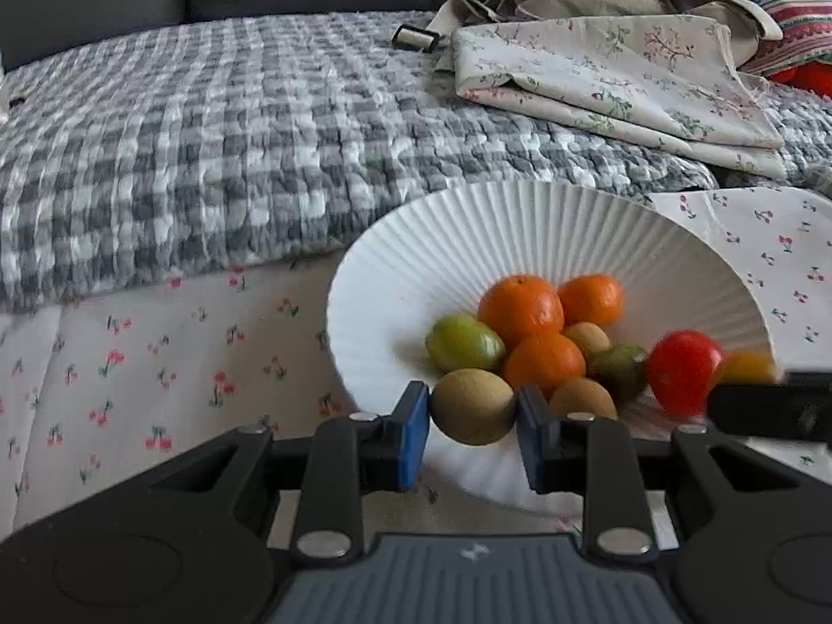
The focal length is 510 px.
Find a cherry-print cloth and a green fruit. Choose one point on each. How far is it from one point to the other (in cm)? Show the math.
Cherry-print cloth: pixel (52, 405), depth: about 19.6 cm
Green fruit: pixel (459, 344), depth: about 21.4 cm
Difference across the image: about 22.2 cm
Depth difference = 21.4 - 19.6 = 1.8 cm
Distance = sqrt(difference across the image^2 + depth difference^2) = sqrt(22.2^2 + 1.8^2) = 22.3 cm
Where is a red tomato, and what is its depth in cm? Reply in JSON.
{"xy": [683, 362], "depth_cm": 19.3}
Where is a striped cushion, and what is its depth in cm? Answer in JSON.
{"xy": [828, 13], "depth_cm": 46.3}
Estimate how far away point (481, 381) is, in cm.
14.2
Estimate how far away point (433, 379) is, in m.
0.217
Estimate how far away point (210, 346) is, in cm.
23.9
